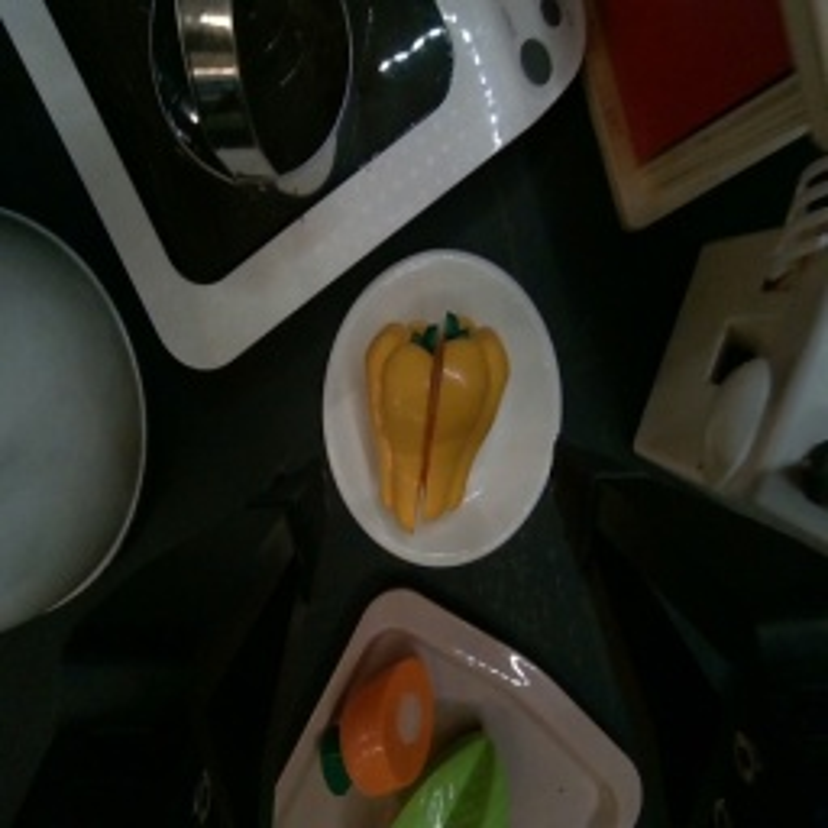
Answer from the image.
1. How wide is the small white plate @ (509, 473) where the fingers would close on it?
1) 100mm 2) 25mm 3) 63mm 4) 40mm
1
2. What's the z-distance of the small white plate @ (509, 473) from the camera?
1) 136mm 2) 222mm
2
